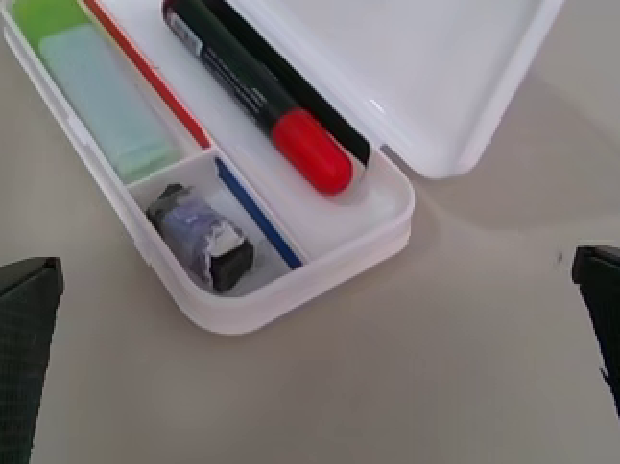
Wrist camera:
| the small dark grey stub located at <200, 232> measured width | 21 millimetres |
| measured depth of the small dark grey stub located at <200, 232> | 253 millimetres |
